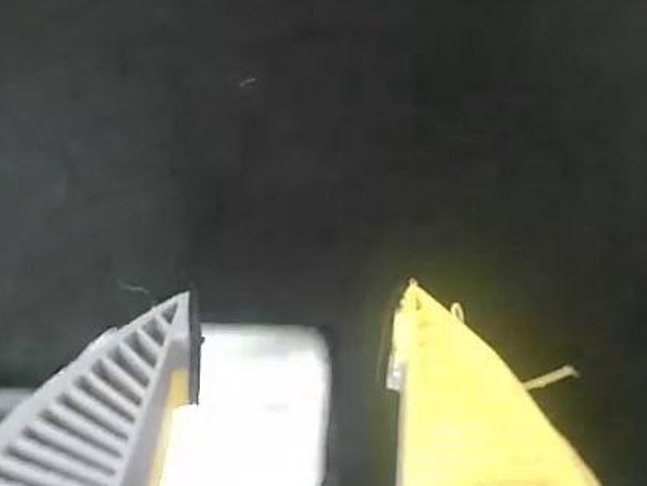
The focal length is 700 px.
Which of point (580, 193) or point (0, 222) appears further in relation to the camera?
point (580, 193)

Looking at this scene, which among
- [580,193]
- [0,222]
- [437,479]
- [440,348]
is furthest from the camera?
[580,193]

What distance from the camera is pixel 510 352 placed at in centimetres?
17.4

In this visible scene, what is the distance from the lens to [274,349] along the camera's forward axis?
0.538ft

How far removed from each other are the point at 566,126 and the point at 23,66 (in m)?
0.129

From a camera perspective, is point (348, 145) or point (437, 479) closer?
point (437, 479)

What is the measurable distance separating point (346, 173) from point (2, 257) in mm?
82

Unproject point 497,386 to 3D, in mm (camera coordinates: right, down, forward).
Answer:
(25, 21, 104)

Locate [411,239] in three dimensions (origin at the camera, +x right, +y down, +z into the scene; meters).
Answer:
(0.021, -0.001, 0.170)

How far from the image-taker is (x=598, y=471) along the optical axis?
7.00 inches

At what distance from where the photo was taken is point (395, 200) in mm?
169

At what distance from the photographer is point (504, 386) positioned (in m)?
0.104

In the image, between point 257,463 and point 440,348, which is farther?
point 257,463

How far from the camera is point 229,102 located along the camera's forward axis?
16.2 cm

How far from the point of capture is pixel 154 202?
0.524 feet

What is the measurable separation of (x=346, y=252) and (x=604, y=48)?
8.0 centimetres

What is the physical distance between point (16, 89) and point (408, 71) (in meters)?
0.091

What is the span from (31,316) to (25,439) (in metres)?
0.073

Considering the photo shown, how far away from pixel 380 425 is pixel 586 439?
5.1cm

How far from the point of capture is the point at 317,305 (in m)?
0.167

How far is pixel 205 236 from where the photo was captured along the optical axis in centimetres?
16.2

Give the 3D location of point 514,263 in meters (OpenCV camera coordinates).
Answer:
(0.046, 0.005, 0.173)

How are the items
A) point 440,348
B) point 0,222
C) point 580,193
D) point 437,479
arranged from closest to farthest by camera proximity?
point 437,479 < point 440,348 < point 0,222 < point 580,193
